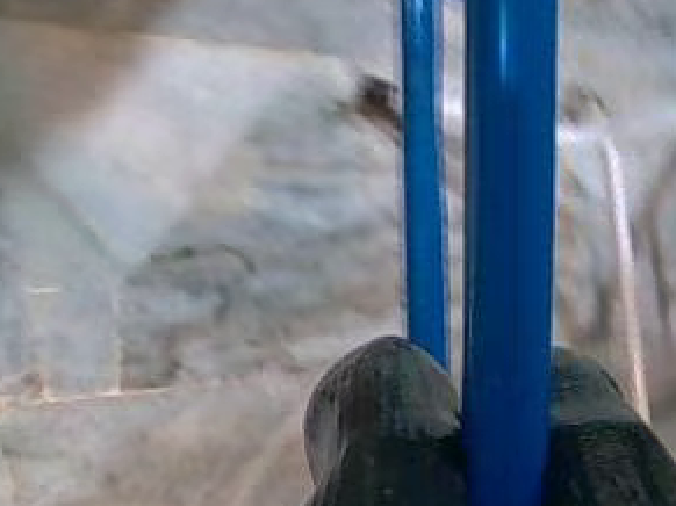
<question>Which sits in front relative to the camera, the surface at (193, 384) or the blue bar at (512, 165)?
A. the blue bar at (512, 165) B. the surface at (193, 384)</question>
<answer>A</answer>
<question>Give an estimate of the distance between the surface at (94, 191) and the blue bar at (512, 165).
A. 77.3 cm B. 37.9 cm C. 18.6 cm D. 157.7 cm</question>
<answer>A</answer>
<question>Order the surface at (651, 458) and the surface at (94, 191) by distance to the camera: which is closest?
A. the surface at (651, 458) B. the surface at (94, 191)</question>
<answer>A</answer>
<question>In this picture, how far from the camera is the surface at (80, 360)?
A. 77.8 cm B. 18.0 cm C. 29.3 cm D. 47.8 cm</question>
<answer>A</answer>
